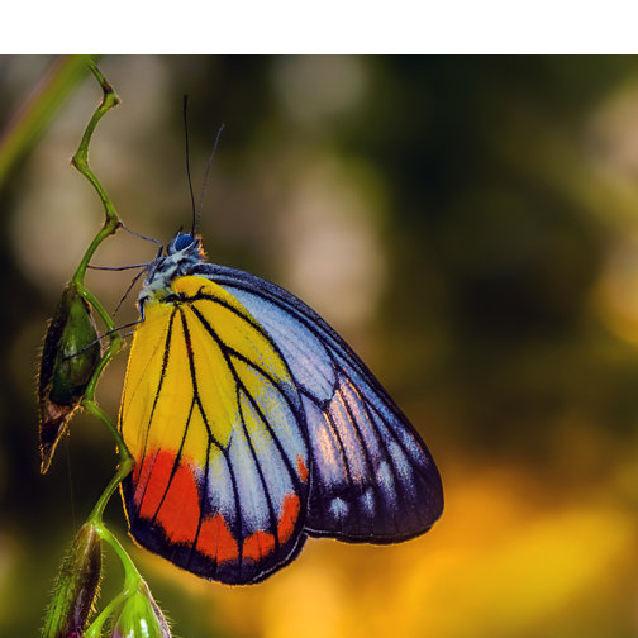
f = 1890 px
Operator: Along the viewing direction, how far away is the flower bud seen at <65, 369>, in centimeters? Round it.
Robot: 19 cm
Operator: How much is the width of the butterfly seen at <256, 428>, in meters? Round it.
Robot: 0.03 m
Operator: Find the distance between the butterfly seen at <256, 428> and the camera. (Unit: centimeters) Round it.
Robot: 22 cm
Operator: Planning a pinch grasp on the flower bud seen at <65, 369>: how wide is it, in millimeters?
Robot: 5 mm
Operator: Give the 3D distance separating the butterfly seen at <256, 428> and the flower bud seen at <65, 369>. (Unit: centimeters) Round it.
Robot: 4 cm
